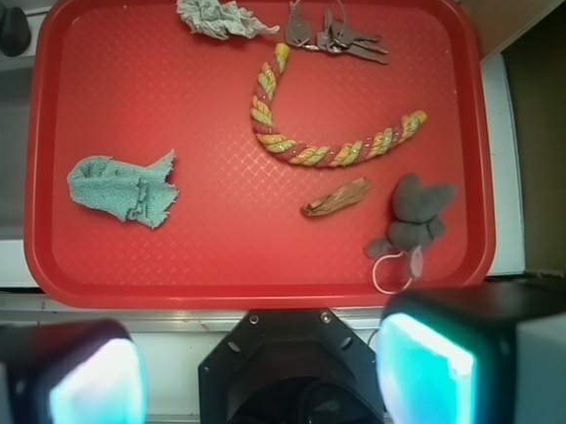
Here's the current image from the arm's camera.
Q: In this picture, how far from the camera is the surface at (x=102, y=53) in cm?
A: about 28.8 centimetres
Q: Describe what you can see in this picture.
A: A red tray holds a few small items, including a curved twisted rope-like piece, a bunch of keys, crumpled pale fabric, a piece of teal fabric, a brown dried-looking piece and a small grey soft toy-like object. Part of a black gripper with glowing bluish tips shows along the bottom edge.
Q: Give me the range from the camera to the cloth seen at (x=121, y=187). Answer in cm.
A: about 25.1 centimetres
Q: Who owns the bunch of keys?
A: The photo doesn't show who the keys belong to, so I can't tell.
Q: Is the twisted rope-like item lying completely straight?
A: No, it is bent into a curve.
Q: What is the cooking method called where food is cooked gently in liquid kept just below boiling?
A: Simmering or poaching.
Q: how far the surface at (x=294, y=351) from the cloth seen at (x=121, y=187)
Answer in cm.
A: about 18.5 centimetres
